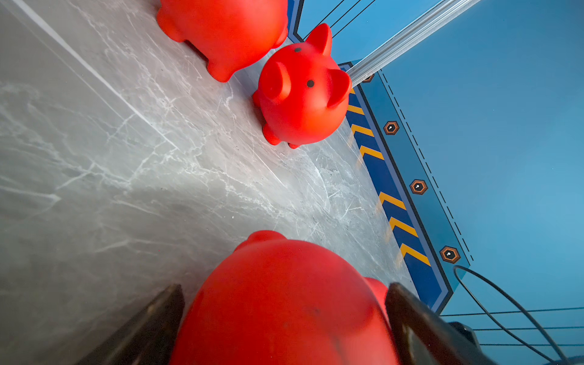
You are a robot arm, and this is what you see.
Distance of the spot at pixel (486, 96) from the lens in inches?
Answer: 22.3 in.
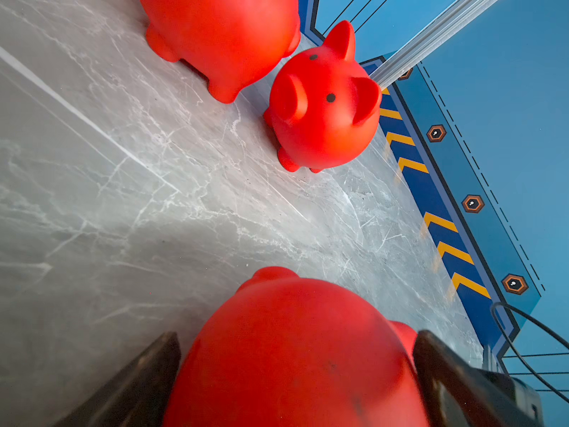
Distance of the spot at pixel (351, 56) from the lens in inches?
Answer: 7.7 in.
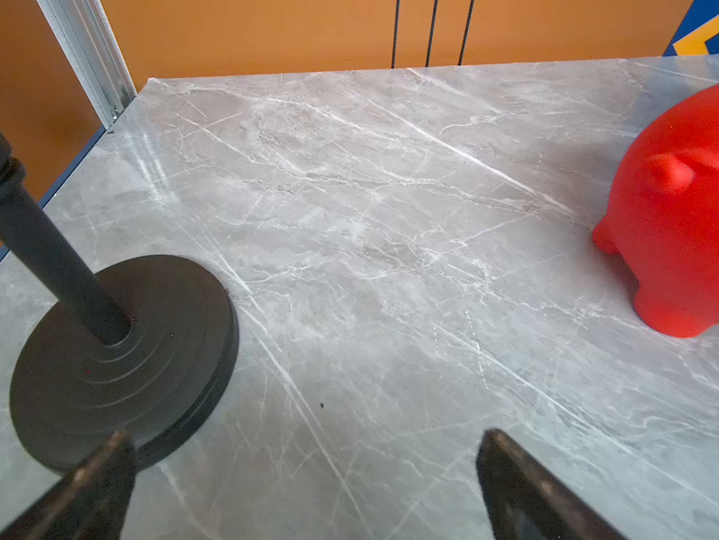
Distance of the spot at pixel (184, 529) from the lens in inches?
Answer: 5.6 in.
